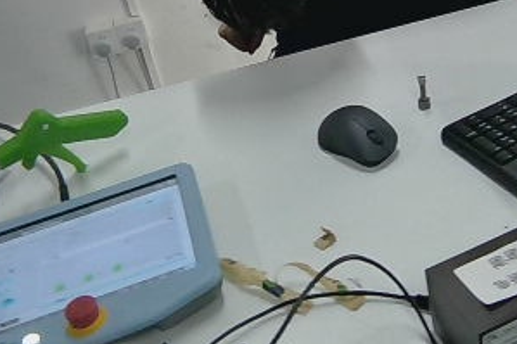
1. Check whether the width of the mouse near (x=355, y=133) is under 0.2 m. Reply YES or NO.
YES
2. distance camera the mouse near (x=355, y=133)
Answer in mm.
894 mm
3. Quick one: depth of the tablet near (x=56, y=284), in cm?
76.9 cm
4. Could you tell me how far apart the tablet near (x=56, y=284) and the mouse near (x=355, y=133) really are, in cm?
34.8 cm
